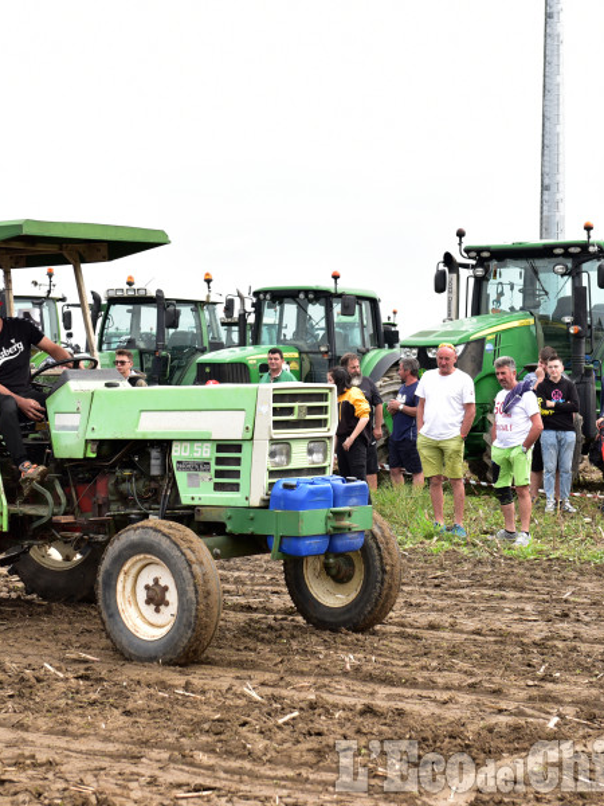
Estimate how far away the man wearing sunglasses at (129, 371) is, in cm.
1162.5
